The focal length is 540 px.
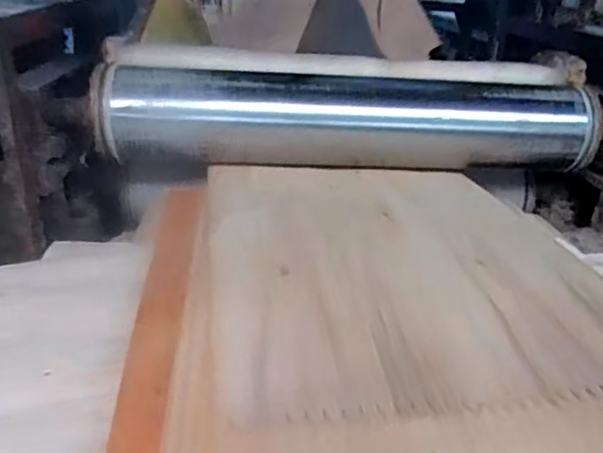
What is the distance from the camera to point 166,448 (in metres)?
0.544

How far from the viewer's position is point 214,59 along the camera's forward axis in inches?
48.38

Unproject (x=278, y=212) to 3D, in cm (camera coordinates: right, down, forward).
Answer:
(-4.4, -2.6, 103.7)

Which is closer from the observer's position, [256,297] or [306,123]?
[256,297]

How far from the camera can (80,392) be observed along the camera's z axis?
66.4cm

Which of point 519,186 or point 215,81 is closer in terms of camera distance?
point 215,81

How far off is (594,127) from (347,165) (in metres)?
0.589

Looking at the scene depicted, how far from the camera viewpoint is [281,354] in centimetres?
64.5

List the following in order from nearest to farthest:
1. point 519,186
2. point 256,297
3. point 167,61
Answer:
point 256,297 < point 167,61 < point 519,186

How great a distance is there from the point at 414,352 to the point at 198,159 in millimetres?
771

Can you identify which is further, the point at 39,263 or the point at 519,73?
the point at 519,73

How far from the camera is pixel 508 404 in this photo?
60.3 cm

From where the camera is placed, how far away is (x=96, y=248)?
110.2 centimetres

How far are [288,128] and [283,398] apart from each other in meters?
0.788

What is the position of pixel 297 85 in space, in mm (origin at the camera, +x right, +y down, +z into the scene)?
(-8, -317, 1221)

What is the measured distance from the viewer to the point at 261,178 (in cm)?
121.0

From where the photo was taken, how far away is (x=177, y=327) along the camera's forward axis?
0.715 m

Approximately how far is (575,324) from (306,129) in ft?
2.411

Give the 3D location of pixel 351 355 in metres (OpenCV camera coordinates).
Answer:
(0.061, 0.155, 0.649)

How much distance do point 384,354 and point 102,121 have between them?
851mm

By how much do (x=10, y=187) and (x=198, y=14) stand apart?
1.506m

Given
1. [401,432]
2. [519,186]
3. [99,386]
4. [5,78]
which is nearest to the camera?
[401,432]

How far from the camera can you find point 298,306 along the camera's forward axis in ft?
2.407
